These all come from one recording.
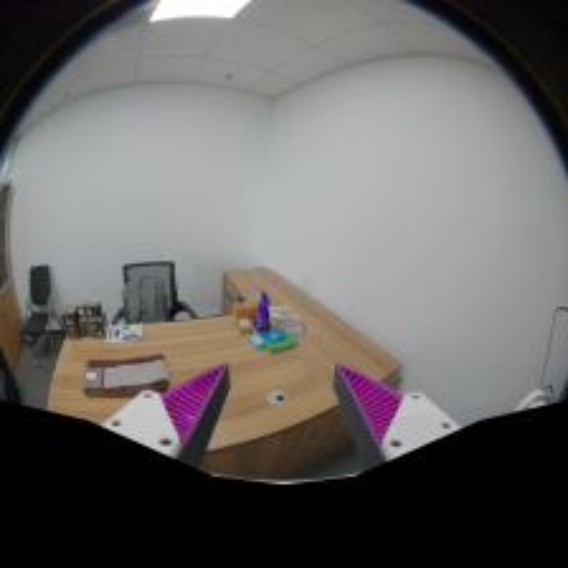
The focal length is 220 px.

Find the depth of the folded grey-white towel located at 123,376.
0.6 metres.
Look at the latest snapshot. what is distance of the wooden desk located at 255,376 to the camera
0.8 metres.
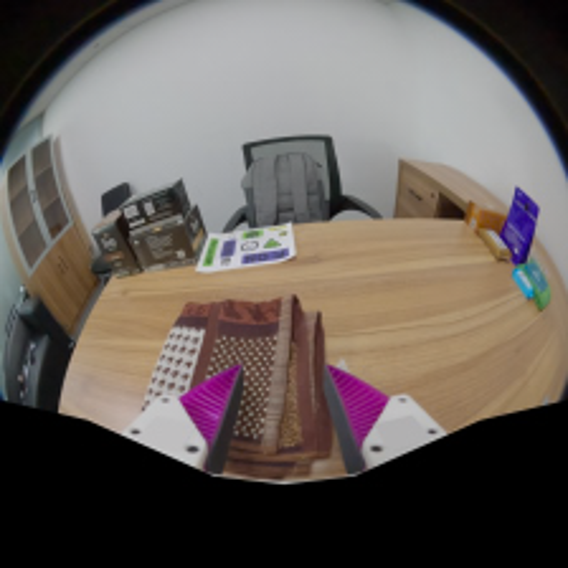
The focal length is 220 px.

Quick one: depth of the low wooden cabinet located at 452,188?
0.7 metres.
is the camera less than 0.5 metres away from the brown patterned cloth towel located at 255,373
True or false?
True.
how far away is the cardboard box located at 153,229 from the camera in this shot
0.4 metres.
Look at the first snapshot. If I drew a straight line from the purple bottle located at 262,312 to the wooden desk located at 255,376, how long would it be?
0.3 metres.
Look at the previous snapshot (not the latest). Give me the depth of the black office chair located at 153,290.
1.3 metres.
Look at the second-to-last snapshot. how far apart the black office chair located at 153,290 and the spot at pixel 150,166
1.2 metres.
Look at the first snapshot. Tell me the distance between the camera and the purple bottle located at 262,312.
1.1 metres.
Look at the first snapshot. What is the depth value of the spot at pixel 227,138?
1.8 metres.
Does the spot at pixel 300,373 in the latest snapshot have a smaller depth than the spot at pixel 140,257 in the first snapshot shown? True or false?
True.
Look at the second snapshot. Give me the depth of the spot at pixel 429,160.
1.2 metres.
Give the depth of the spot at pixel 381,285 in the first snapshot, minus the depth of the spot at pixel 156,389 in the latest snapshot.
0.9 metres.
